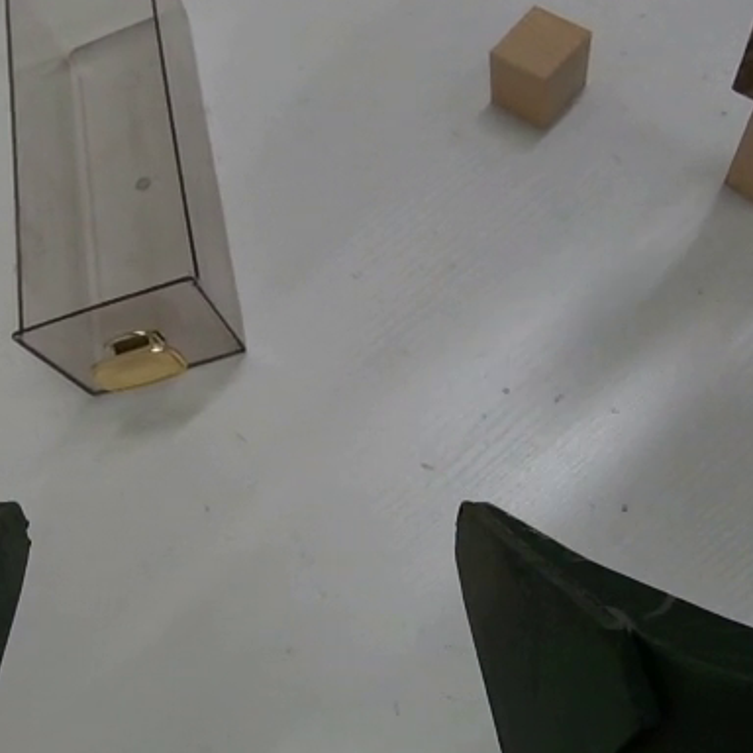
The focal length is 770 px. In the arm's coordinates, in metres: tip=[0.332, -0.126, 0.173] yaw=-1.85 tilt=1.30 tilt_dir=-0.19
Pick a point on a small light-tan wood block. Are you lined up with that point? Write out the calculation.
Small light-tan wood block: at (540, 63)
Going straight down, the gripper lands at: (381, 634)
Gap right in the picture ≈ 0.088 m
Gap up in the picture ≈ 0.220 m
Picture right, in the arm's axes = (cos(yaw), sin(yaw)) = (cos(-1.85), sin(-1.85)) = (-0.276, -0.961)
Picture up, in the arm's axes = (-sin(yaw), cos(yaw)) = (0.961, -0.276)
Move = gap right * picture right + gap up * picture up = 0.088 * (-0.276, -0.961) + 0.220 * (0.961, -0.276) = (0.187, -0.145) m
New position = tip + move = (0.332, -0.126) + (0.187, -0.145) = (0.519, -0.271) m
Length of the move = sqrt(0.187^2 + (-0.145)^2) = 0.237 m
Lined up (within 0.02 m)? 0.237 >= 0.02, so no
